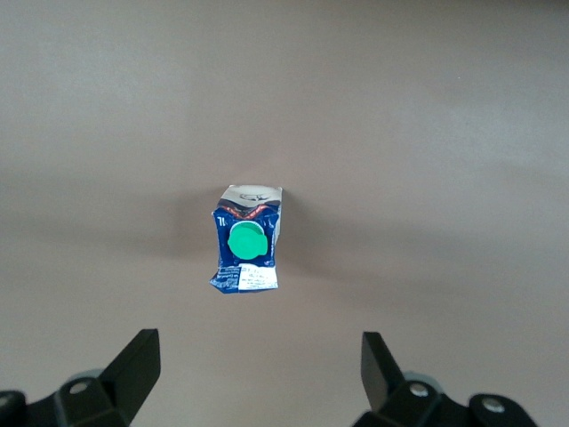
Q1. Let me know the depth of the green cap. Tell me briefly.
A1. Around 31.5 centimetres.

Q2. Relative to my fingertips, how far to the side is the green cap? Tell me briefly.
A2. Should be 2.3 centimetres to the left.

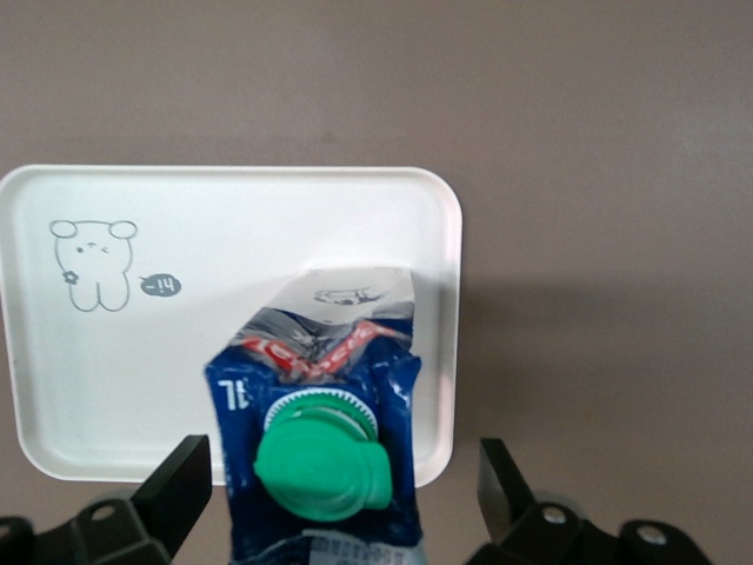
Q3. Let me know the depth of the tray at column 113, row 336. Tell me briefly.
A3. Around 31.6 centimetres.

Q4. Relative to my fingertips, how far to the side is the green cap? Tell me briefly.
A4. Should be 0.4 centimetres to the left.

